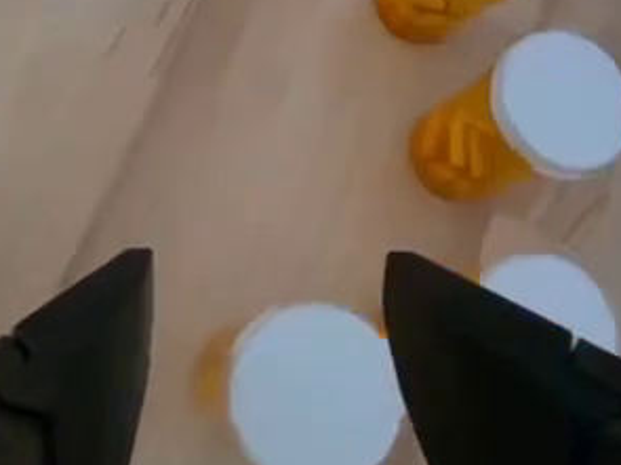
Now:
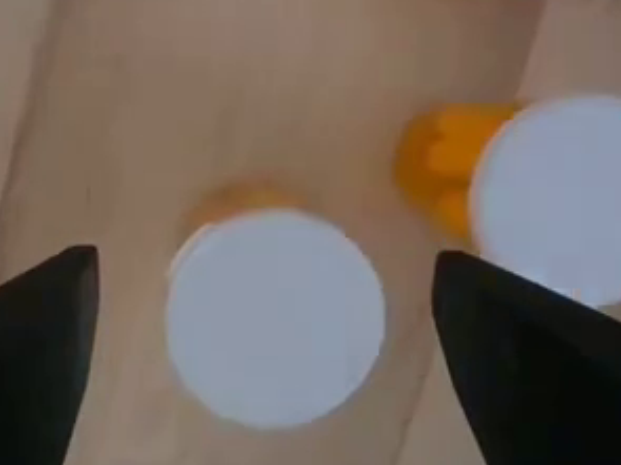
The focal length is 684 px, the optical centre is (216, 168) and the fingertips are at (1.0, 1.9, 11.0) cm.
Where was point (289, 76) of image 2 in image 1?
[302, 241]
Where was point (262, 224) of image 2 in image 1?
[302, 313]
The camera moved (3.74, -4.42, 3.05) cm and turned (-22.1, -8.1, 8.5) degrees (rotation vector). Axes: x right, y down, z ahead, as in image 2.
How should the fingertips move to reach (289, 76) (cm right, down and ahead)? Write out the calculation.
Match in image 1: (302, 241)
Lens distortion: small
Corrected for the turn = (302, 241) rotated by (22.1, 8.1, -8.5) degrees = (399, -52)
Shift in y = -52 − 76 = -128 px
Pixels from centre = -52 − 168 = -220 px
Depth = (focal length × move down − pixels from centre × move ahead) / shift = (684 × (-4.42) − (-220) × 3.05) / (-128) = (-3023.28 − (-671)) / (-128) = -2352.28 / (-128) = 18.4 cm
Right of the camera = (x − centre x) × depth / focal length = (289 − 216) × 18.4 / 684 = 2.0 cm
Down from the camera = (y − centre y) × depth / focal length = (76 − 168) × 18.4 / 684 = -2.5 cm
From the fingertips = (right, down, depth) − fingertips = (2.0, -2.5, 18.4) − (1.0, 1.9, 11.0) = (1.0, -4.4, 7.4) cm
Is that point where the fingertips would close? no
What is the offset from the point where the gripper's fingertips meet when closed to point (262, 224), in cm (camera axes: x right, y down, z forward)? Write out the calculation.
Match in image 1: (302, 313)
Lens distortion: small
Corrected for the turn = (302, 313) rotated by (22.1, 8.1, -8.5) degrees = (404, 24)
Shift in y = 24 − 224 = -200 px
Pixels from centre = 24 − 168 = -144 px
Depth = (focal length × move down − pixels from centre × move ahead) / shift = (684 × (-4.42) − (-144) × 3.05) / (-200) = (-3023.28 − (-439.2)) / (-200) = -2584.08 / (-200) = 12.9 cm
Right of the camera = (x − centre x) × depth / focal length = (262 − 216) × 12.9 / 684 = 0.9 cm
Down from the camera = (y − centre y) × depth / focal length = (224 − 168) × 12.9 / 684 = 1.1 cm
From the fingertips = (right, down, depth) − fingertips = (0.9, 1.1, 12.9) − (1.0, 1.9, 11.0) = (-0.1, -0.8, 1.9) cm
Is that point where the fingertips would close? no
